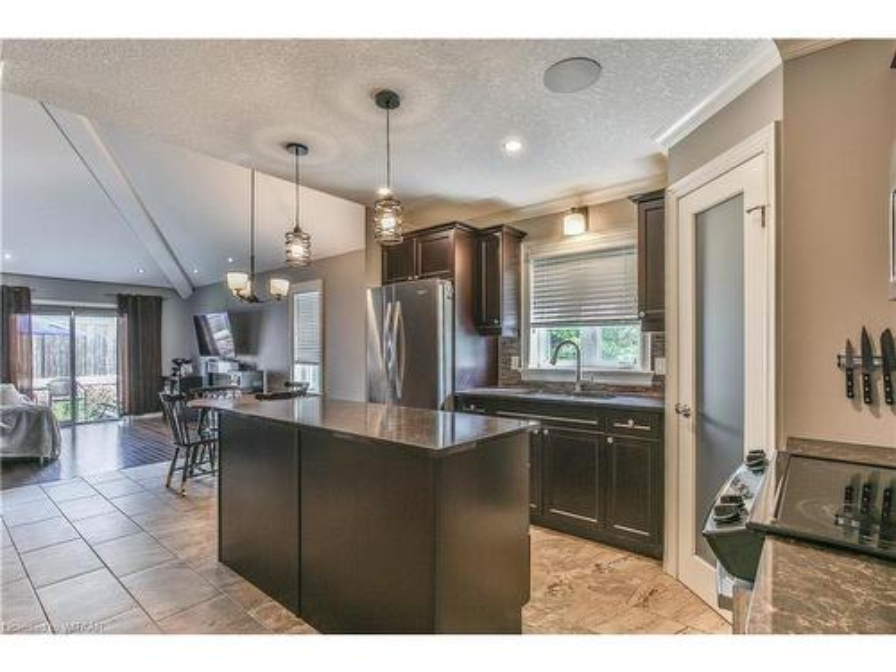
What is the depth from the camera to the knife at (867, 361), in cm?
167.8
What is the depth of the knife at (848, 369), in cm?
171.6
